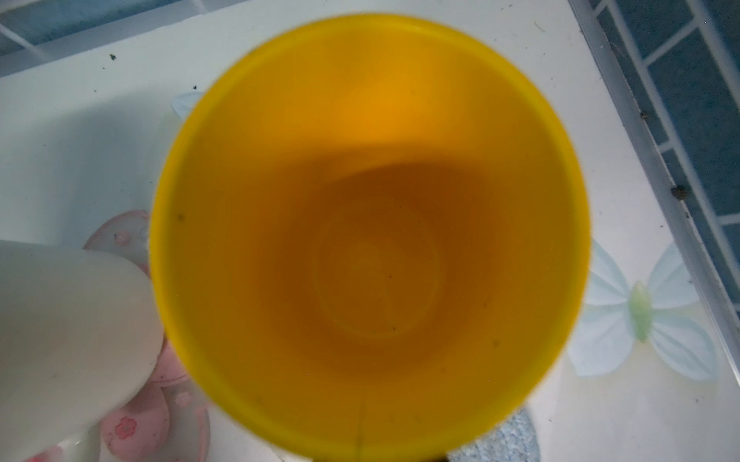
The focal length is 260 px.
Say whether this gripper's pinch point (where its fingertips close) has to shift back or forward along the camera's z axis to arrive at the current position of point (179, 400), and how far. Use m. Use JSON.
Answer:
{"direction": "forward", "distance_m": 0.048}

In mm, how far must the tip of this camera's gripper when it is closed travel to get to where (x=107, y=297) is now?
121

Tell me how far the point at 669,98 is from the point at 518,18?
0.455ft

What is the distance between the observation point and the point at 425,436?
4.6cm

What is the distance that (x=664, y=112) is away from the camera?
20.8cm

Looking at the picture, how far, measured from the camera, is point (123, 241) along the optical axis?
0.518ft

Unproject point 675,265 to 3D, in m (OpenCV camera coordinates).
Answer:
(0.184, 0.014, 0.157)

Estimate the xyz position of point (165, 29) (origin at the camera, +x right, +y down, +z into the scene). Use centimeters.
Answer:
(-14.3, -13.5, 17.9)

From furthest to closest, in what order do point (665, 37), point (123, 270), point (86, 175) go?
point (665, 37) > point (86, 175) > point (123, 270)

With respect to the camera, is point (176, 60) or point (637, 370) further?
point (176, 60)

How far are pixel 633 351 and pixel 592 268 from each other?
1.92 inches

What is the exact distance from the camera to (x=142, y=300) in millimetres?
128

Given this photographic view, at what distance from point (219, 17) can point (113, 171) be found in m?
0.120

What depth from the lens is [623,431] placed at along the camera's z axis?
0.475 feet

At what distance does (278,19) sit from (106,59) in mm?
118

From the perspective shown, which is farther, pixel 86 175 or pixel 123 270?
pixel 86 175

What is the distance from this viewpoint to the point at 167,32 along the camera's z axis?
0.179 meters

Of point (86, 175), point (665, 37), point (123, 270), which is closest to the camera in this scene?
point (123, 270)

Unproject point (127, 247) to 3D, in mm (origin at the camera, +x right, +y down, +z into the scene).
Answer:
(-149, 5, 157)

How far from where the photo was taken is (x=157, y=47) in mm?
177

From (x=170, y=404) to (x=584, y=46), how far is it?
332mm

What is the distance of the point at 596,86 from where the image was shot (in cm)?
17.3

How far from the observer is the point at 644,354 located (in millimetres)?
150

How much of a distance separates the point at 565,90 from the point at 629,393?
17.8cm

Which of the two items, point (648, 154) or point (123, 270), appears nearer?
point (123, 270)

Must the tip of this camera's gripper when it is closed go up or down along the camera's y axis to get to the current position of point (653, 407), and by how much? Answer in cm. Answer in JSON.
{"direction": "down", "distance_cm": 3.8}

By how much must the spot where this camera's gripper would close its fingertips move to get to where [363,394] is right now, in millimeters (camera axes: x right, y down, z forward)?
(-3, -15, -32)
